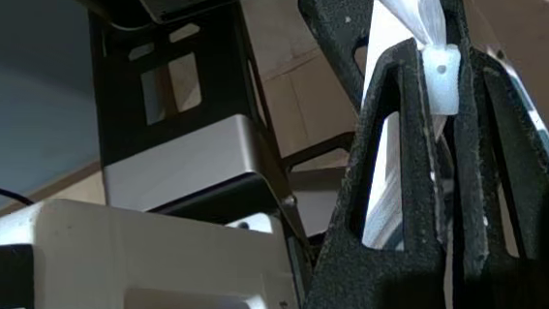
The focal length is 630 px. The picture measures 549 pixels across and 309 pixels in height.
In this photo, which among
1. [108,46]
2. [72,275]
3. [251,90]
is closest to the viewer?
[72,275]

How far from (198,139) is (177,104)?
0.05 metres

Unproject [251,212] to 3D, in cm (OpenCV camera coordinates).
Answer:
(-1.8, 4.7, 53.9)

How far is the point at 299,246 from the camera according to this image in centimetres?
53.1

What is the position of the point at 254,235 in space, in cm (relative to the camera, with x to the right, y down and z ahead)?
(-1.3, 5.8, 47.4)

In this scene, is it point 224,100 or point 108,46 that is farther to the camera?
point 108,46

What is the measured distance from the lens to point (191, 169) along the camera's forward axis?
54.7cm

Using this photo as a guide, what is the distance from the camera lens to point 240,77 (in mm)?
555

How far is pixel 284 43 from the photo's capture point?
1407 mm

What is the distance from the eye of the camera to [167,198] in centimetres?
55.1

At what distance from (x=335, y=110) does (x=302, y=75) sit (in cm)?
12.9

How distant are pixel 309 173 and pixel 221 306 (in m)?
0.54

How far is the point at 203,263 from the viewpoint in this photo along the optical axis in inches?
15.73

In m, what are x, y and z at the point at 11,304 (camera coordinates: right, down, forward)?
(-0.101, 0.058, 0.273)

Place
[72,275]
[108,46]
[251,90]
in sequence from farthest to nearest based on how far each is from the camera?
[108,46] → [251,90] → [72,275]

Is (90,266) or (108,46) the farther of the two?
(108,46)

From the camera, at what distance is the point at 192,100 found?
0.57 meters

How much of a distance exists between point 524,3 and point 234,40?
32.9 cm

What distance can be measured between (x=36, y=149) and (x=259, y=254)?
111.9cm

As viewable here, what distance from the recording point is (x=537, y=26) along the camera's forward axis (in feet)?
0.90

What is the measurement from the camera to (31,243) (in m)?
0.29

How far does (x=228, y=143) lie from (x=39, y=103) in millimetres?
882
